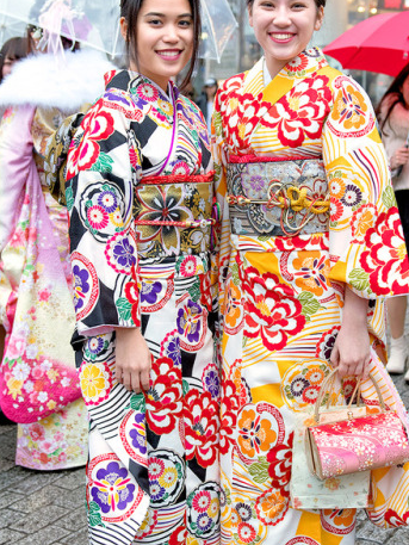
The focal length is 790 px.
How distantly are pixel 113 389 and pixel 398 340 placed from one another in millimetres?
2918

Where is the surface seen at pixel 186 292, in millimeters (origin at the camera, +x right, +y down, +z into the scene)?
(-52, 59, 2298)

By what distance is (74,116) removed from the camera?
102 inches

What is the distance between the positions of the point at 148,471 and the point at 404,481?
743 millimetres

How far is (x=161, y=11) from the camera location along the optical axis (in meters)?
2.21

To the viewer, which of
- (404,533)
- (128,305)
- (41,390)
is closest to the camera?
(128,305)

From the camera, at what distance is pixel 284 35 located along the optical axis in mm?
2218

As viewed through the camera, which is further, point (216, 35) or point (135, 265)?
point (216, 35)

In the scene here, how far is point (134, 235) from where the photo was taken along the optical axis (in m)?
2.17

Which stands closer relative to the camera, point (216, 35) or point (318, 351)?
point (318, 351)

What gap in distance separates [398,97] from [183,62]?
259 centimetres

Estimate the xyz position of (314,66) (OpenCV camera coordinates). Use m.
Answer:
(0.32, -0.59, 2.25)

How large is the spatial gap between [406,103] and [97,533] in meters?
3.25

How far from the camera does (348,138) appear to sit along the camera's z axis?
2.14 metres

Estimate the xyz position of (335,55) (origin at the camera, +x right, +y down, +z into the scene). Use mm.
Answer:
(790, -1307, 4716)

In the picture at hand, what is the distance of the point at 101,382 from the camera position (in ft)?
7.21

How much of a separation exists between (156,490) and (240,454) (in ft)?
0.87

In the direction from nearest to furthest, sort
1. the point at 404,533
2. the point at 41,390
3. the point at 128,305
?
1. the point at 128,305
2. the point at 404,533
3. the point at 41,390

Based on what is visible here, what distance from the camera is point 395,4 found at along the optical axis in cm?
929

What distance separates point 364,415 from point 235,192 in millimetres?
747

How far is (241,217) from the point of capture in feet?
7.63

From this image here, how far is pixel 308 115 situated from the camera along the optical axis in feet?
7.15

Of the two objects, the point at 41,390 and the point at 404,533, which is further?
the point at 41,390
